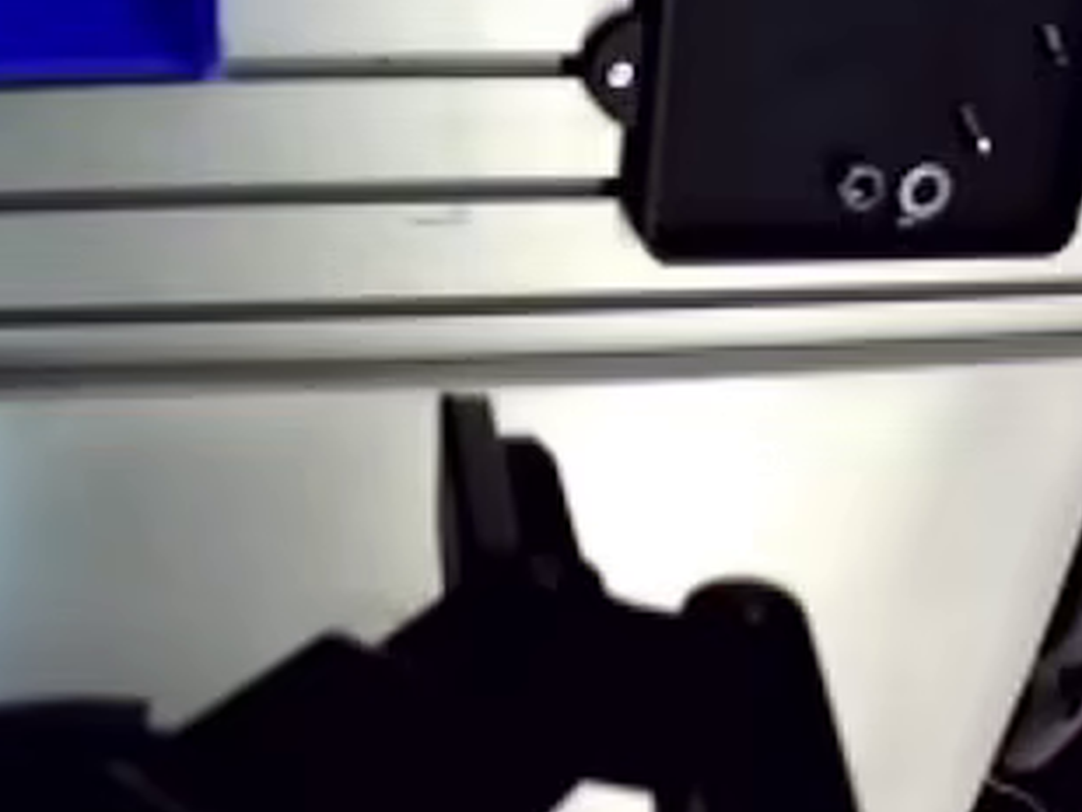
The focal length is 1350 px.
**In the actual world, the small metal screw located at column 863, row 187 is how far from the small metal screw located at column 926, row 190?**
3 centimetres

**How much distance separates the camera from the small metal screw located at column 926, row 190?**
52 centimetres

